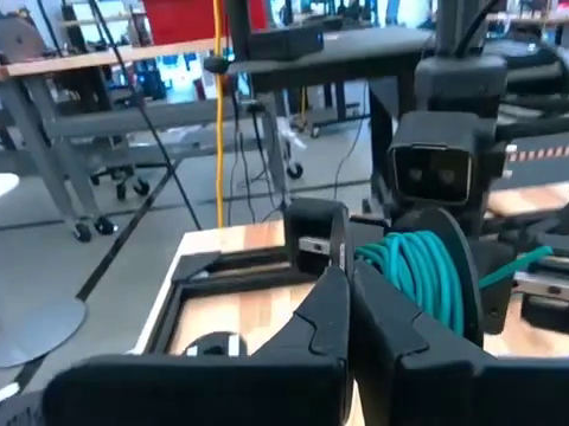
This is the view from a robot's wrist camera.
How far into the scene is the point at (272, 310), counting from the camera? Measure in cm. 47.1 cm.
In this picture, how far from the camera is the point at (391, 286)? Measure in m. 0.087 m.
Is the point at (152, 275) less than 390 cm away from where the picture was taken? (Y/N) Y.
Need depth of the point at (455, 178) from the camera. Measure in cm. 20.7 cm.
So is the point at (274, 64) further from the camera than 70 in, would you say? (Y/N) N.
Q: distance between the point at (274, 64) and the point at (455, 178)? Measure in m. 0.626 m.
